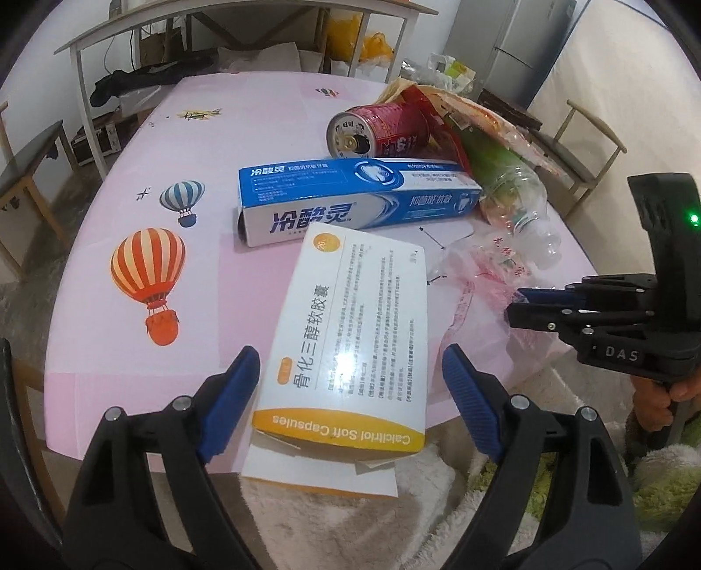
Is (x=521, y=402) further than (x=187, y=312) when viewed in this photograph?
No

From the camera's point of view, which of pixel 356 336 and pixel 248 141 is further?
pixel 248 141

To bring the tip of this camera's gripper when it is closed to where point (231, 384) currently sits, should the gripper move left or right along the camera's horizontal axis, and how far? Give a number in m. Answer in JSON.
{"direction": "left", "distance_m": 0.042}

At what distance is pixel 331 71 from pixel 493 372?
5.484 feet

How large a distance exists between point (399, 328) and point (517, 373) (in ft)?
0.365

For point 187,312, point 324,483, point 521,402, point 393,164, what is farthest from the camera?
point 393,164

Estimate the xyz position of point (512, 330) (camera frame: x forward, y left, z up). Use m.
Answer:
(0.177, -0.122, -0.039)

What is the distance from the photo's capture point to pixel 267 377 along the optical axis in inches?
3.91

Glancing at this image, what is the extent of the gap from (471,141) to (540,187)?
0.302 ft

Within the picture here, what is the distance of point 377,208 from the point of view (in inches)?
7.49

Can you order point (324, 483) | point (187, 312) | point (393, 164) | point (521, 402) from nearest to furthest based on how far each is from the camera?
point (521, 402)
point (324, 483)
point (187, 312)
point (393, 164)

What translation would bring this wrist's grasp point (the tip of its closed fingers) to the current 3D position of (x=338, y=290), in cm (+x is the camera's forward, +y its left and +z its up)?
(-0.2, 0.6, 2.9)

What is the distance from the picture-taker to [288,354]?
0.106m

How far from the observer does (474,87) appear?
51.44 inches

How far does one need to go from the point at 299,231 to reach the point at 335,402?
11.8cm

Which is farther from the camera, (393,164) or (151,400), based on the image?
(393,164)

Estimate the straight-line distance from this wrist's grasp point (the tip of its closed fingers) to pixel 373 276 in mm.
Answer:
39

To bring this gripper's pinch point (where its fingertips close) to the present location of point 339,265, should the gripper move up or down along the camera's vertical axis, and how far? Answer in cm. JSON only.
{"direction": "up", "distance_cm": 4.2}

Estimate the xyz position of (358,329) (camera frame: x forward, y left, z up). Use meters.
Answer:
(0.119, -0.003, -0.022)

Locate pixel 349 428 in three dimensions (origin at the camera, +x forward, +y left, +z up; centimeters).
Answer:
(9.3, 0.1, -5.8)

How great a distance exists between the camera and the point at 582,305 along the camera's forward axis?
13.9 centimetres

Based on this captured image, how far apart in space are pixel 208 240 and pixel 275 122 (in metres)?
0.208

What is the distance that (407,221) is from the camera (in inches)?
8.46

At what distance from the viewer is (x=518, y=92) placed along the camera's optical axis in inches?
51.51

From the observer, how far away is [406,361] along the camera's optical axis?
11.4cm

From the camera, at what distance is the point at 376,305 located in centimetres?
12.8

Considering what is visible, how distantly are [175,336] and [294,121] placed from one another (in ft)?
0.948
